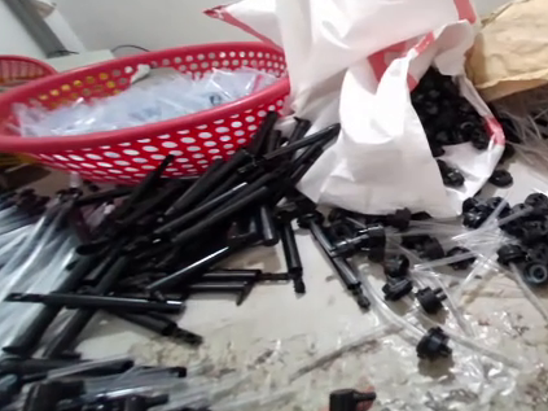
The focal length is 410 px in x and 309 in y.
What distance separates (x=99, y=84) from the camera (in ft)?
2.76

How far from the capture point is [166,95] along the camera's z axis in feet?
2.49

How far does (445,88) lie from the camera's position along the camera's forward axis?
550 mm

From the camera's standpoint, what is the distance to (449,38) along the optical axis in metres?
0.54

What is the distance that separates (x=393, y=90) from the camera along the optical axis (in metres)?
0.38

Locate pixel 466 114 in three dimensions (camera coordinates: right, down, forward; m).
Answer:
(0.261, -0.162, 0.528)

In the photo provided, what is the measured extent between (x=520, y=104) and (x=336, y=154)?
12.31 inches

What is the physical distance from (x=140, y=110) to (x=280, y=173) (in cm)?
31.7

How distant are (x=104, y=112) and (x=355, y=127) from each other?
17.63 inches

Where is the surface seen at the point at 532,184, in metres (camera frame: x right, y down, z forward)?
(0.319, -0.023, 0.469)

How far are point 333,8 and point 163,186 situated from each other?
1.240 feet

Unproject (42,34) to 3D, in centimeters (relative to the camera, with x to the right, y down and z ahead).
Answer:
(-52.5, -53.9, 112.5)

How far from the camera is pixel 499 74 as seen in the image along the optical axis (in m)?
0.49

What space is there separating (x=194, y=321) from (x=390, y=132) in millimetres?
290

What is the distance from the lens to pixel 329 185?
1.593 feet

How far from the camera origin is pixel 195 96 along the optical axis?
739 mm

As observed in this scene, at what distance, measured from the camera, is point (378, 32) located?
449mm
